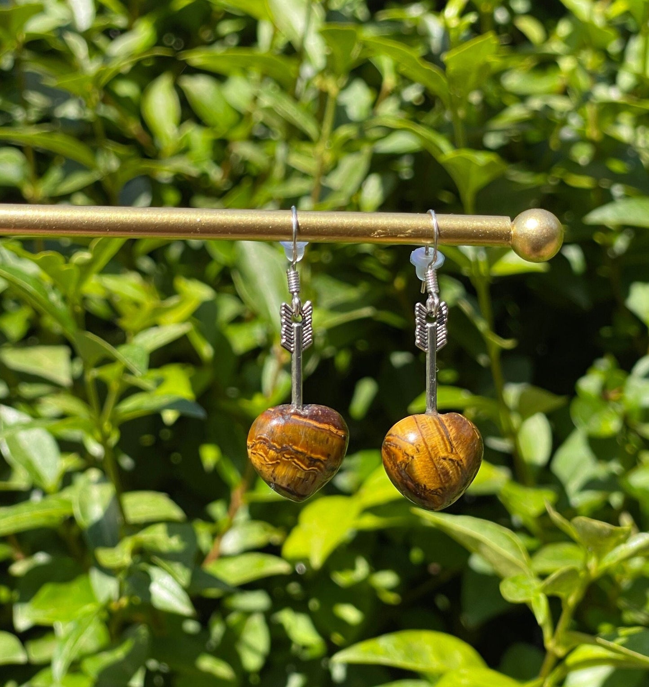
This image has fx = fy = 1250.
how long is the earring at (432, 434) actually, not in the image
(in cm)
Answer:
5.0cm
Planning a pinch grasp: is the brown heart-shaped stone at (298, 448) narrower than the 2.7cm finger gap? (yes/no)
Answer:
Yes
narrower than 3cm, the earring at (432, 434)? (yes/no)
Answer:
Yes
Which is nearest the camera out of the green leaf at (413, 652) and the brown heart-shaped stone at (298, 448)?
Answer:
The brown heart-shaped stone
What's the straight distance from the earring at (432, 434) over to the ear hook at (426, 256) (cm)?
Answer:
3.0cm
